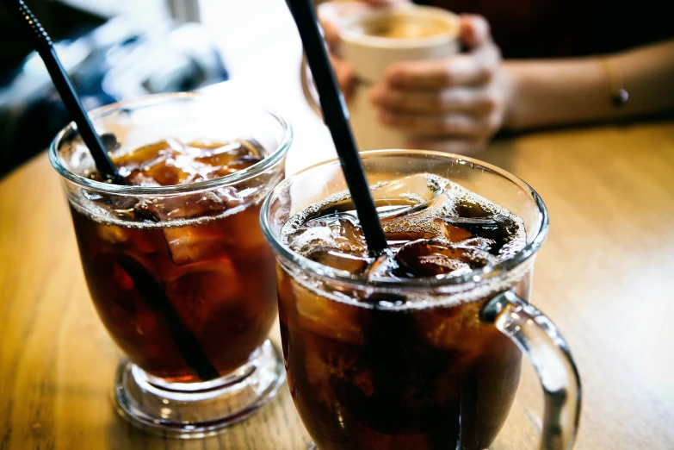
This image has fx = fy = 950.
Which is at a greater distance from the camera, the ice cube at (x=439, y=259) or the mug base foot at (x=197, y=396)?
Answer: the mug base foot
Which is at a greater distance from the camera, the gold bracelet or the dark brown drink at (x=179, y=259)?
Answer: the gold bracelet
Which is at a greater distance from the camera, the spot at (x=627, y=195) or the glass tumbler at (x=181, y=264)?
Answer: the spot at (x=627, y=195)
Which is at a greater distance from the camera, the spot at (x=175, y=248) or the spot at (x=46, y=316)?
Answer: the spot at (x=46, y=316)
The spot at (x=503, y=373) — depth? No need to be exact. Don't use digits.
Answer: thirty-three centimetres
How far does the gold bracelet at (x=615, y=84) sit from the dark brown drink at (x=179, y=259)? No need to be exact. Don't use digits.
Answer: forty-two centimetres
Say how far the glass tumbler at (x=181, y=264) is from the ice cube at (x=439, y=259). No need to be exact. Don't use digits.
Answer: ten centimetres
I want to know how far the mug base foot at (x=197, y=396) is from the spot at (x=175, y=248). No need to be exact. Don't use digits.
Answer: eight centimetres
